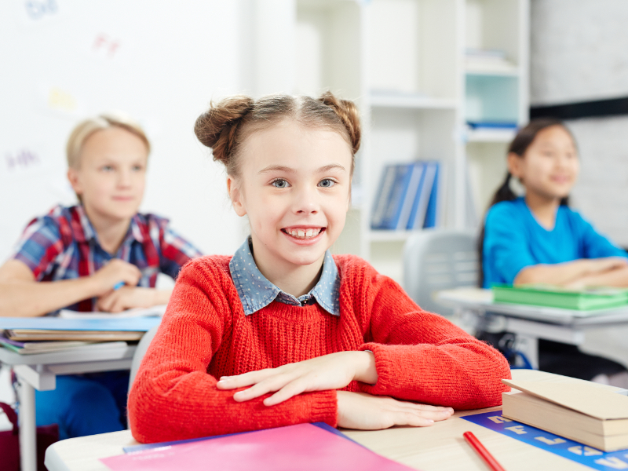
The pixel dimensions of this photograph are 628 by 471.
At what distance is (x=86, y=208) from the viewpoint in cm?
194

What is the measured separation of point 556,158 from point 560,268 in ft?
1.44

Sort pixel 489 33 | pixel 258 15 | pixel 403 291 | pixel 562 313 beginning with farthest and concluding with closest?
pixel 489 33 > pixel 258 15 > pixel 562 313 > pixel 403 291

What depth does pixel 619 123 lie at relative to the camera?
9.99 feet

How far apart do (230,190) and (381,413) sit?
51 centimetres

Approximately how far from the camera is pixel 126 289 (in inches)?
69.6

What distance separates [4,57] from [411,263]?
1.85 m

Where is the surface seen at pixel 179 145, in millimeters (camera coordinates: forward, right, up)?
(2849, -614, 410)

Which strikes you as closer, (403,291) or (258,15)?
(403,291)

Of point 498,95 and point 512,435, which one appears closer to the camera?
point 512,435

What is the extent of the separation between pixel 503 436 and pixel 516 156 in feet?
6.11

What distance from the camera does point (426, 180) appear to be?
308cm

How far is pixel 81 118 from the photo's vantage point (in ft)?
8.78

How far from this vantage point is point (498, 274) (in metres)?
2.33

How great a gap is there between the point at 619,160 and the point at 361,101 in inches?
51.7

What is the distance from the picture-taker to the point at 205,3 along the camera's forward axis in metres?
2.91

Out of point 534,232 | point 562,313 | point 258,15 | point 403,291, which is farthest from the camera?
point 258,15

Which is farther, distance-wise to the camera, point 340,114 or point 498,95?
point 498,95

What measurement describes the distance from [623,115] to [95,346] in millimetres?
2718

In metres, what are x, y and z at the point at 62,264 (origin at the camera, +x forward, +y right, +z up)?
(1.85, -0.75, -0.09)

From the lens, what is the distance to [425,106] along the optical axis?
3.07 m

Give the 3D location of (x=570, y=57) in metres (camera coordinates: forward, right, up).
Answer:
(3.30, 1.36, 0.95)

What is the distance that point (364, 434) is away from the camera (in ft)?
2.49
